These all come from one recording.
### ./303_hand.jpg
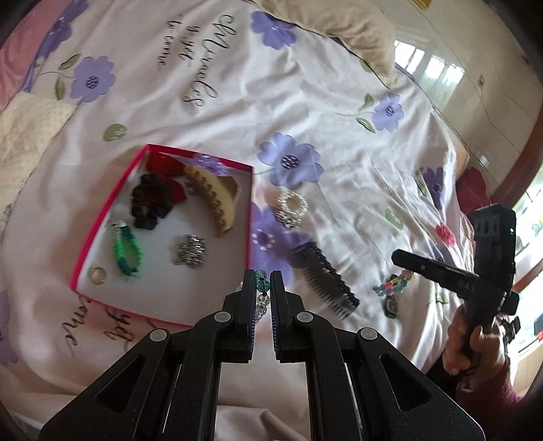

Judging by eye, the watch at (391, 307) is 286 mm from the camera.
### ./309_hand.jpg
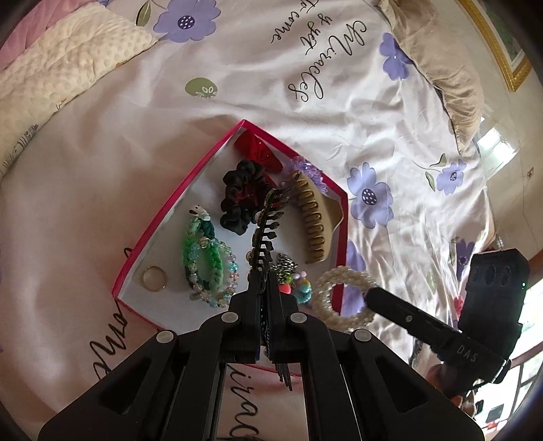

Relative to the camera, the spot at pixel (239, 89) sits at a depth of 322 mm.
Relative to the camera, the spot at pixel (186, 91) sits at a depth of 278 mm.
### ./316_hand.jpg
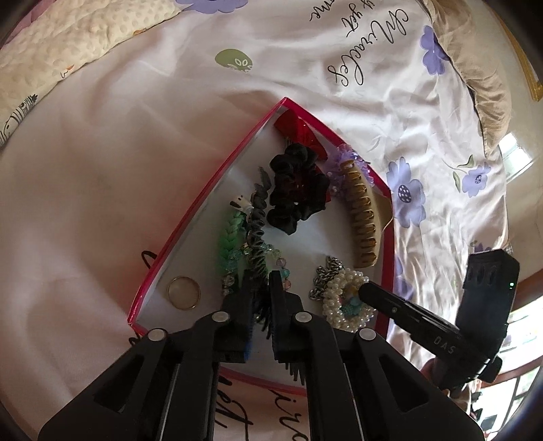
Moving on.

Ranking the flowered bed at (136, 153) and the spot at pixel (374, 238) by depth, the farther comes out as the spot at pixel (374, 238).
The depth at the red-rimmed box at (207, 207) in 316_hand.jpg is 155 mm.
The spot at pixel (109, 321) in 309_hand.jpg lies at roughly 121 mm from the camera.
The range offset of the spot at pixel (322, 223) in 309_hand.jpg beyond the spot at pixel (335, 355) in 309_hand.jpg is 199 mm.
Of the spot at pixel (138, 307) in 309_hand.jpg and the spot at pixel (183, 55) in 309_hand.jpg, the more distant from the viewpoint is the spot at pixel (183, 55) in 309_hand.jpg.
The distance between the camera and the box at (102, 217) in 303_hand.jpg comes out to 226 mm.
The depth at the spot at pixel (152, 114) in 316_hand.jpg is 162 mm.
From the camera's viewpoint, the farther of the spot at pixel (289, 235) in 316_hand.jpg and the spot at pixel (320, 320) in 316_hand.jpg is the spot at pixel (289, 235) in 316_hand.jpg.
